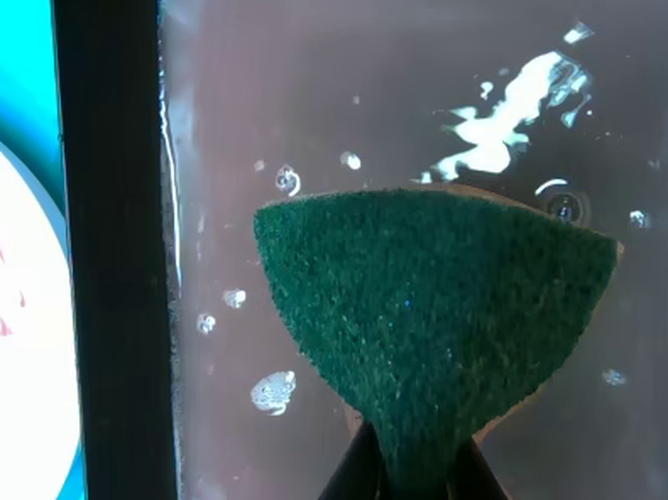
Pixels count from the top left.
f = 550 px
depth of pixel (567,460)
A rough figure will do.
about 169 millimetres
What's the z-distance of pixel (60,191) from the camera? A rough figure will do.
about 203 millimetres
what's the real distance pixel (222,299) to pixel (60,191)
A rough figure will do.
about 68 millimetres
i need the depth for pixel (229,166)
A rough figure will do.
about 187 millimetres
